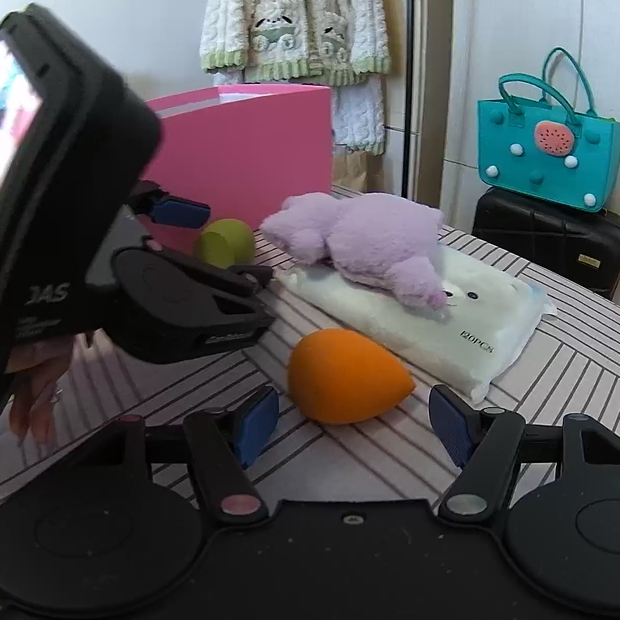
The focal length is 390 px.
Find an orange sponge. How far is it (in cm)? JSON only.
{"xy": [343, 377], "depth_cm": 14.0}
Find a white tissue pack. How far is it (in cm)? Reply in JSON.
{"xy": [469, 342], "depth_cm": 17.6}
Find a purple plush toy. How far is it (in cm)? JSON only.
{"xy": [380, 240], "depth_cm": 19.5}
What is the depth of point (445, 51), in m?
1.02
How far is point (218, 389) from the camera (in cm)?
17.5
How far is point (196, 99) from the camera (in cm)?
38.2
